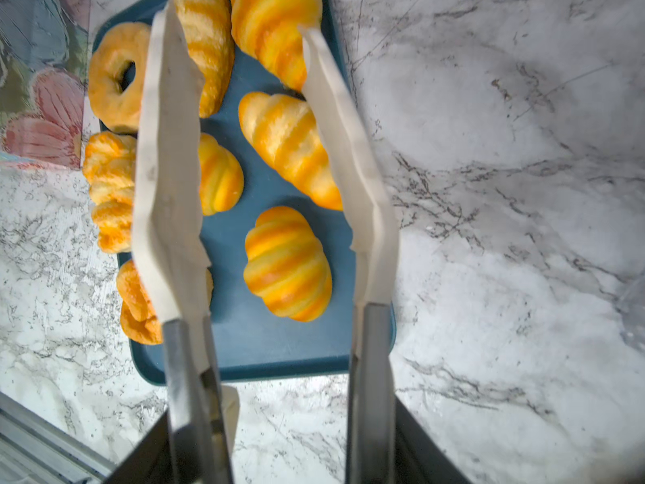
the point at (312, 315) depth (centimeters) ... 22.3
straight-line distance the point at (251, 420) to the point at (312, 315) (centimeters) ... 12.6
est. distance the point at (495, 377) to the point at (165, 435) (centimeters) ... 23.8
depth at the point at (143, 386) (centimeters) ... 28.1
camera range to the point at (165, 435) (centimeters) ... 6.2
